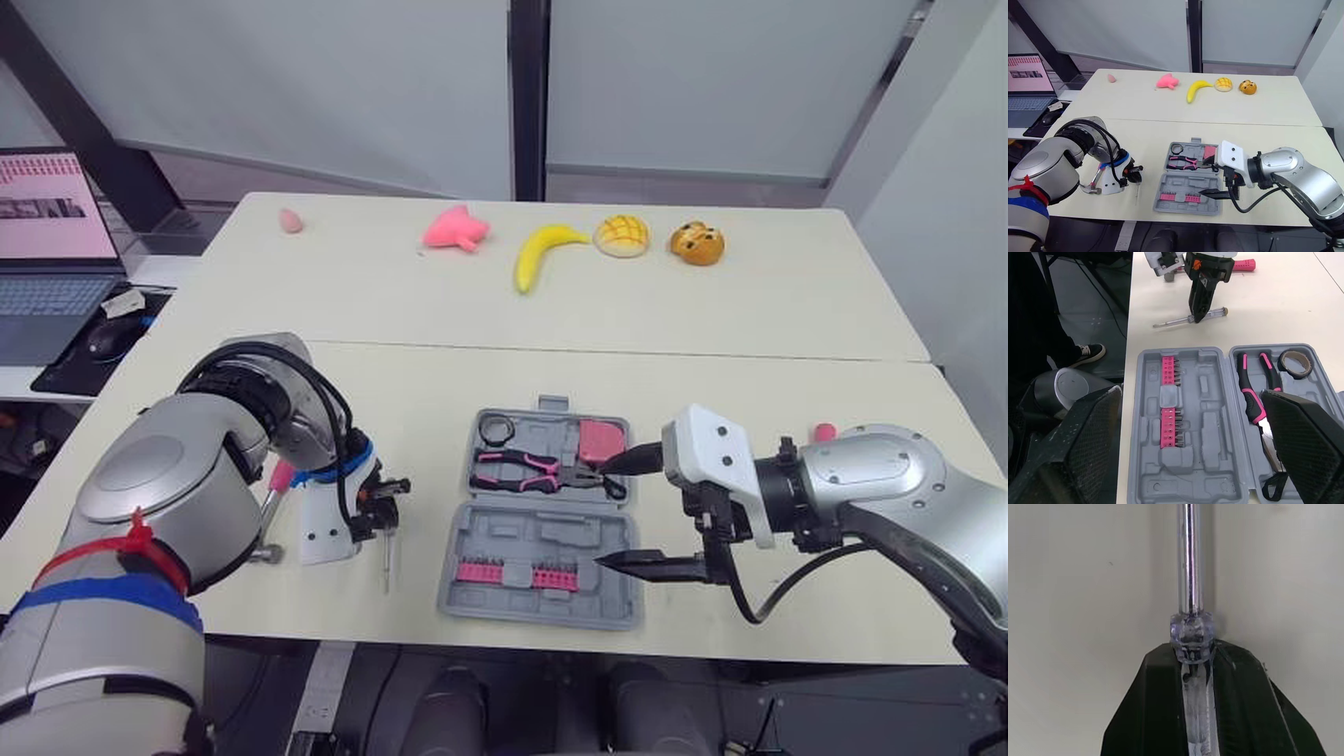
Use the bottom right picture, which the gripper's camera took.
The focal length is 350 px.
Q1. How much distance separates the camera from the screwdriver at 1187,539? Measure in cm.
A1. about 8.8 cm

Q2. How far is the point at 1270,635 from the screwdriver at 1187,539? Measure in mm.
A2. about 35 mm

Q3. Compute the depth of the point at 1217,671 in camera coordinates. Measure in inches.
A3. about 3.4 in

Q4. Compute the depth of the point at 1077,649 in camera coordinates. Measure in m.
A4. about 0.107 m

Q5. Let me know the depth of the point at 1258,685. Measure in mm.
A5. about 73 mm

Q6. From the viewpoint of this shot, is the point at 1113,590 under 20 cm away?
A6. yes

